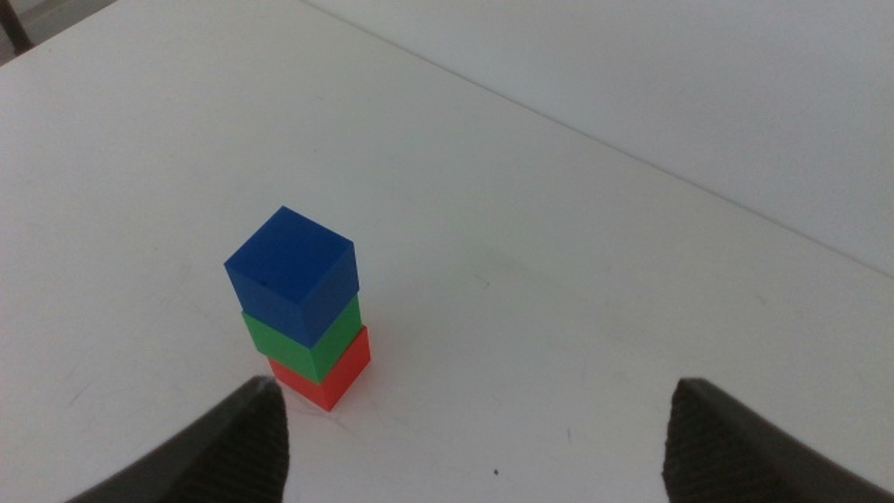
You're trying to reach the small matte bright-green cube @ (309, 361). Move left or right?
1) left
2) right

1

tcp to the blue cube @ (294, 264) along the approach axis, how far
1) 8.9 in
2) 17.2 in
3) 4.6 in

1

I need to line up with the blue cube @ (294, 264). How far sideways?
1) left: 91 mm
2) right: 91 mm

1

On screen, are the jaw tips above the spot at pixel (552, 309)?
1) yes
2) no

2

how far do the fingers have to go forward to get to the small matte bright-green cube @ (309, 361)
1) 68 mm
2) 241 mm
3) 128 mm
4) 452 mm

2

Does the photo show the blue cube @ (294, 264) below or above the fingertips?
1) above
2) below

1

